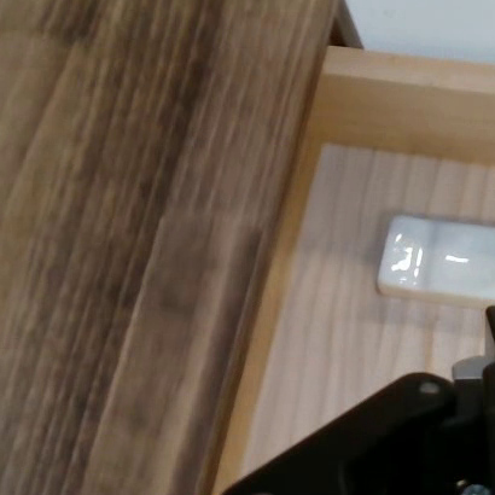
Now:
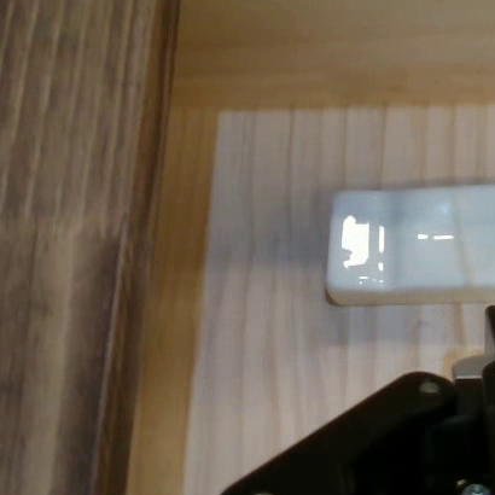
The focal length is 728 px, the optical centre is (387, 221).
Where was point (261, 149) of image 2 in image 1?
[347, 174]
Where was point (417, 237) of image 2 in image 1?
[445, 256]
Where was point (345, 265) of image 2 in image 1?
[392, 268]
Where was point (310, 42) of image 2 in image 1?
[394, 114]
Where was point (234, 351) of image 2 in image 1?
[306, 314]
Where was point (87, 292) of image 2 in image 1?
[240, 259]
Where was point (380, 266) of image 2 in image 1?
[416, 272]
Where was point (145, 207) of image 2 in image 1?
[279, 213]
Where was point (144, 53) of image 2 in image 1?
[292, 119]
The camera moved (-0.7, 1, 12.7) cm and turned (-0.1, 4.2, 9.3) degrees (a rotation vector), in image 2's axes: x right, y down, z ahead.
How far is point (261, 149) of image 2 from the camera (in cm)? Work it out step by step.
Match in image 1: (347, 174)
Lens distortion: small
Without the rotation = (347, 174) rotated by (0.1, -4.2, -9.3) degrees = (286, 184)
Disparity in y = 184 - 149 = 35 px
Pixels from centre = 184 - 221 = -37 px
Depth = (focal length * move down - pixels from centre * move ahead) / disparity = (728 * 1 - (-37) * 12.7) / 35 = (728 - (-469.9)) / 35 = 1197.9 / 35 = 34.2 cm
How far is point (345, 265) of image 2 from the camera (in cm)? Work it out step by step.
Match in image 1: (392, 268)
Lens distortion: small
Without the rotation = (392, 268) rotated by (0.1, -4.2, -9.3) degrees = (346, 270)
Disparity in y = 270 - 265 = 5 px, too small to triangulate
Depth ~ 29.6 cm
